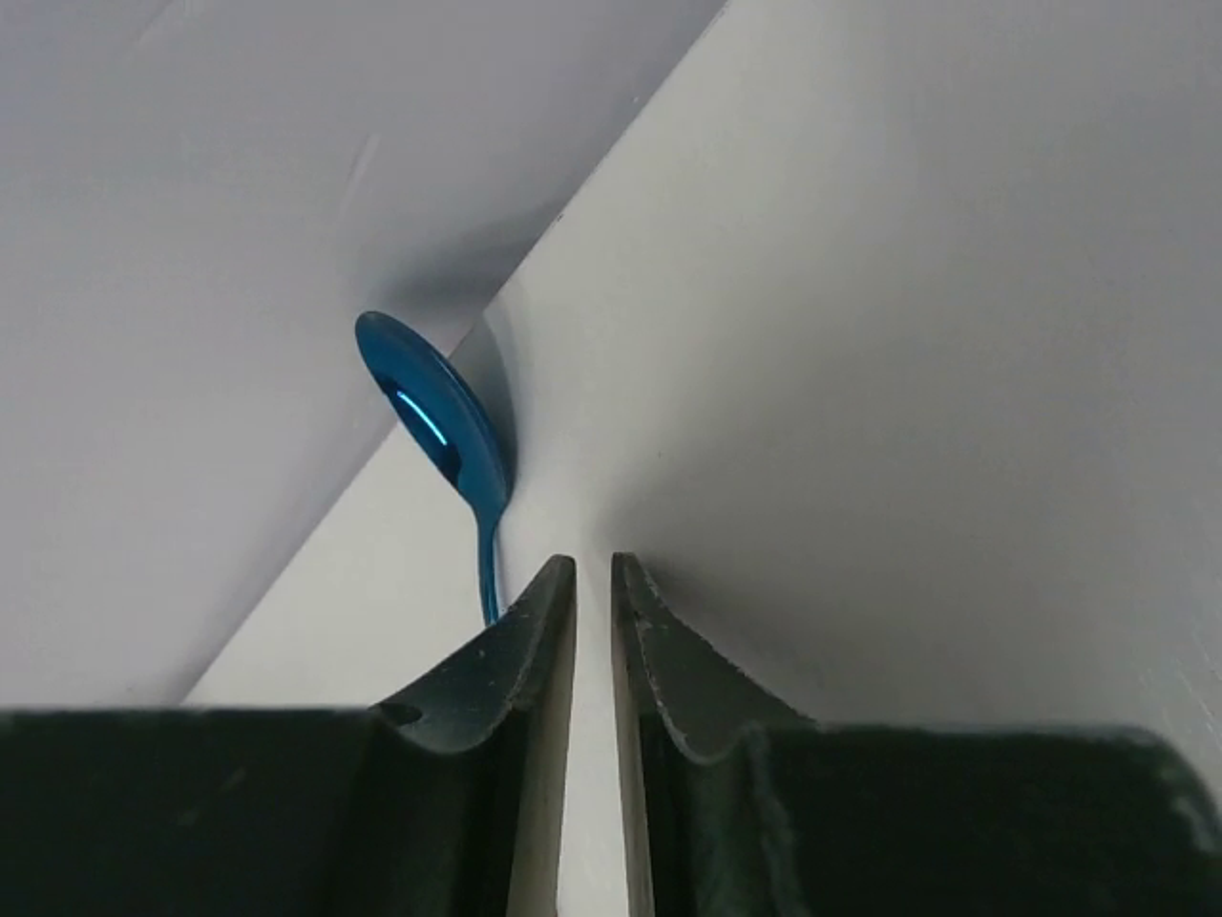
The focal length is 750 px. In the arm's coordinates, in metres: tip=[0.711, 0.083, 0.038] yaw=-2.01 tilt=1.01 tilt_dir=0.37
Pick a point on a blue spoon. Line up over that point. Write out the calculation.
Blue spoon: at (443, 415)
Spot straight below the gripper: (615, 559)
Error right in the image ≈ -0.033 m
Error up in the image ≈ 0.028 m
Image right, in the arm's axes = (cos(yaw), sin(yaw)) = (cos(-2.01), sin(-2.01)) = (-0.425, -0.905)
Image up, in the arm's axes = (-sin(yaw), cos(yaw)) = (0.905, -0.425)
Move = error right · image right + error up · image up = -0.033 · (-0.425, -0.905) + 0.028 · (0.905, -0.425) = (0.039, 0.018) m
New position = tip + move = (0.711, 0.083) + (0.039, 0.018) = (0.750, 0.101) m
Length of the move = √(0.039² + 0.018²) = 0.043 m
Lined up before the move (within 0.02 m)? 0.043 ≥ 0.02, so no
